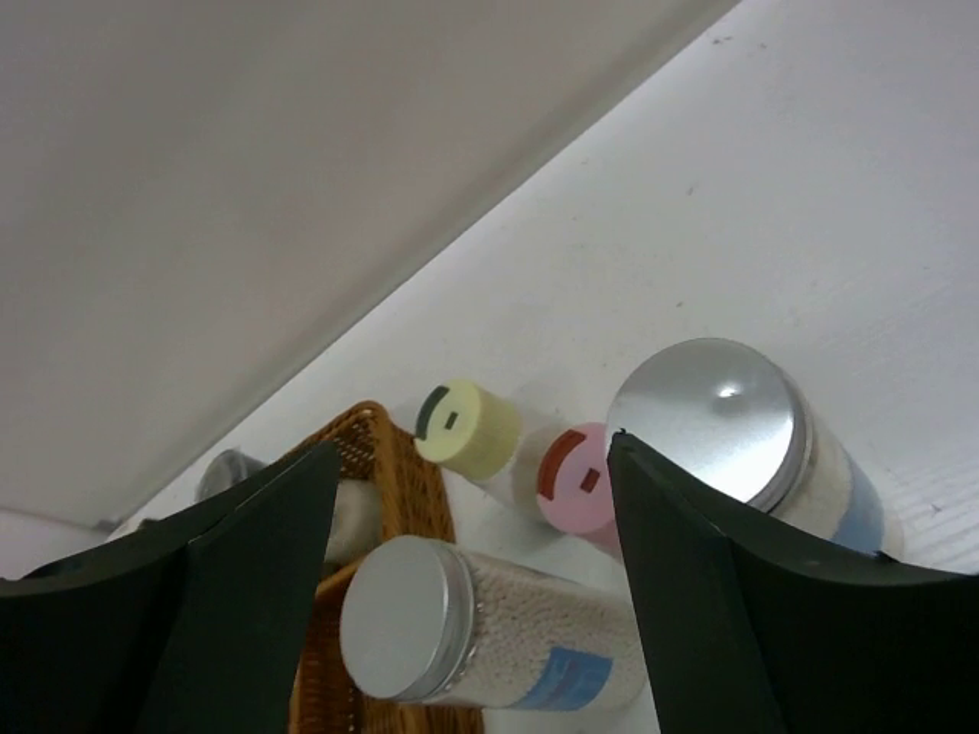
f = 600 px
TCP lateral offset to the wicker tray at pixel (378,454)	left: 71 mm
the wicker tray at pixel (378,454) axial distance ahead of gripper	140 mm
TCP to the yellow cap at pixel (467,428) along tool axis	88 mm
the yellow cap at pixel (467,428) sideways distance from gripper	left: 7 mm
